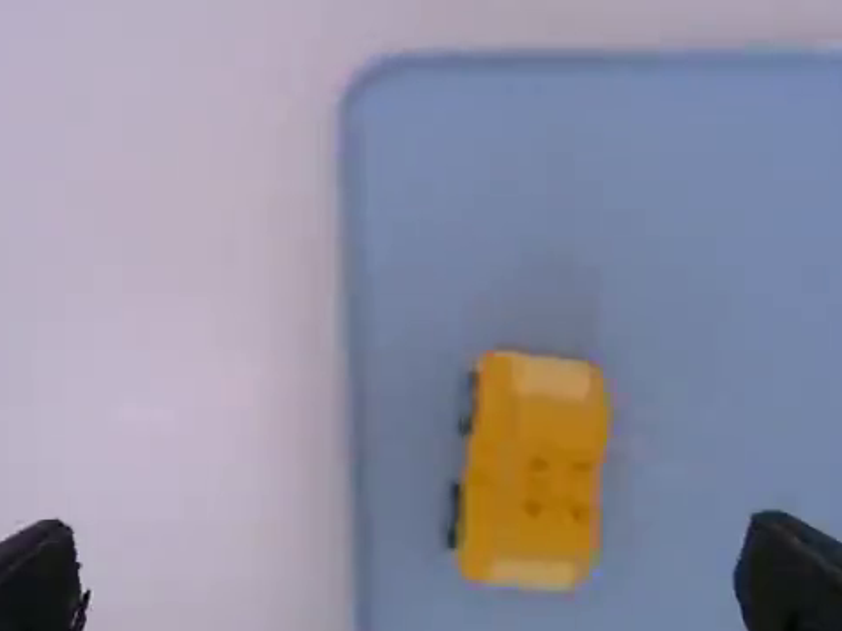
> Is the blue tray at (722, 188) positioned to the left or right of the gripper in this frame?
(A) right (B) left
A
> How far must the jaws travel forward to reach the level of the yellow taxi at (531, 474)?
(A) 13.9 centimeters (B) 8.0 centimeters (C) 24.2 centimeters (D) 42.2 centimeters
A
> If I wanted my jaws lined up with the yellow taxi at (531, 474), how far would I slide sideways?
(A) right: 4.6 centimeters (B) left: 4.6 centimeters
A
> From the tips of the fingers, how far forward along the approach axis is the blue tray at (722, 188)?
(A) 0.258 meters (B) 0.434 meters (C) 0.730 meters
A
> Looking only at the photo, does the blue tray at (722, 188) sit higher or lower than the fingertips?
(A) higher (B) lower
A
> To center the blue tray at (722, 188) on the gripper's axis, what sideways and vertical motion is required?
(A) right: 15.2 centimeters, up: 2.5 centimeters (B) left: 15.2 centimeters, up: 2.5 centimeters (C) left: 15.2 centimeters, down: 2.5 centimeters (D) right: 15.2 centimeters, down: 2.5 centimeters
D
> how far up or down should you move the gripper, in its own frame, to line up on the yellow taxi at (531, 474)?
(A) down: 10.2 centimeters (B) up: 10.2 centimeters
A
